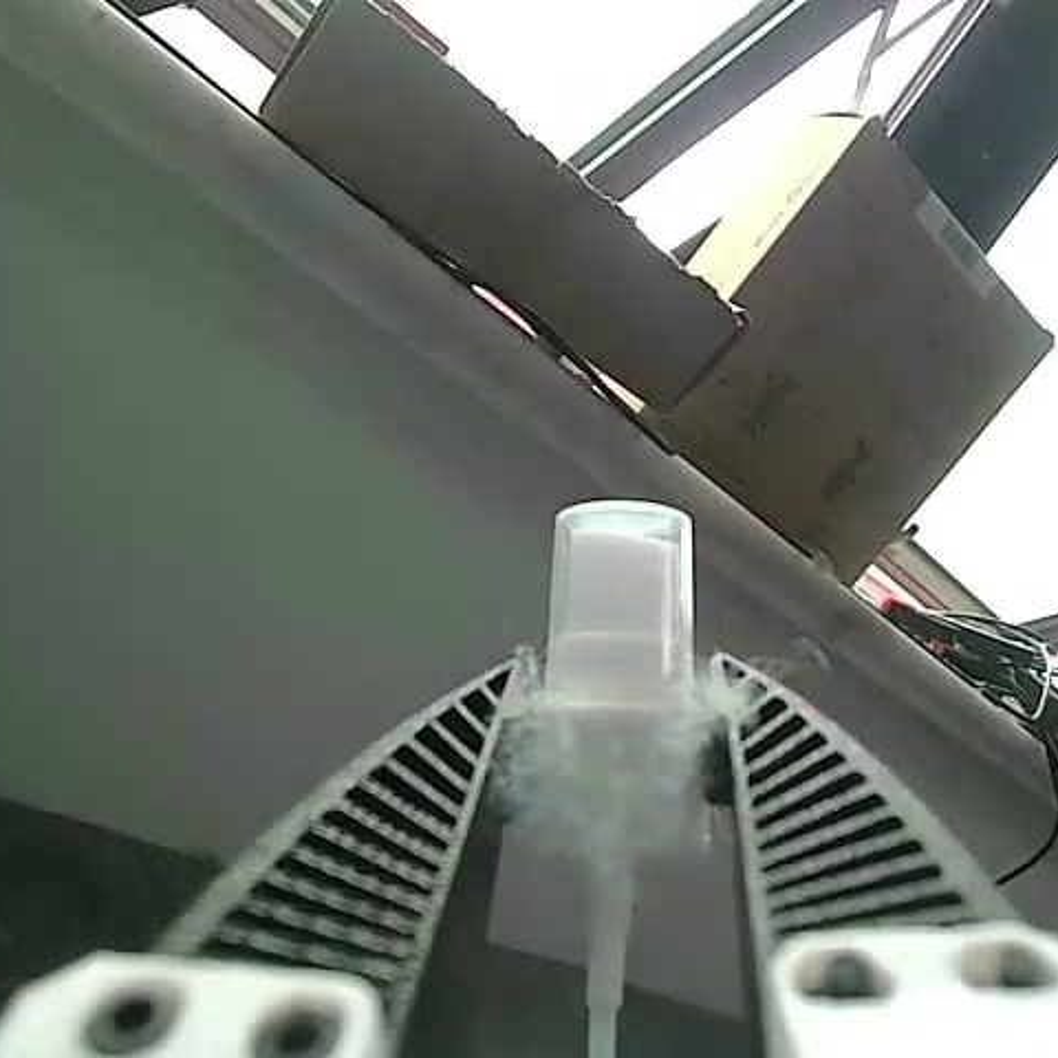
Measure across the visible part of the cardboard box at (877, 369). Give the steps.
True span ≈ 20.2 cm
Edges: (712, 232), (968, 444)
Apparent span = √((968 - 712)² + (444 - 232)²) = 332 px
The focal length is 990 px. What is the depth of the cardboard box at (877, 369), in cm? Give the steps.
Depth = focal length · true span / apparent span = 990 · 20.2 / 332 = 60.2 cm
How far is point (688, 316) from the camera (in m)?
0.393
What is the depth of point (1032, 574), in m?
1.902
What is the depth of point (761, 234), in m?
0.516
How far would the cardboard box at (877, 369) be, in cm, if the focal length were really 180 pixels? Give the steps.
Depth = focal length · true span / apparent span = 180 · 20.2 / 332 = 11.0 cm
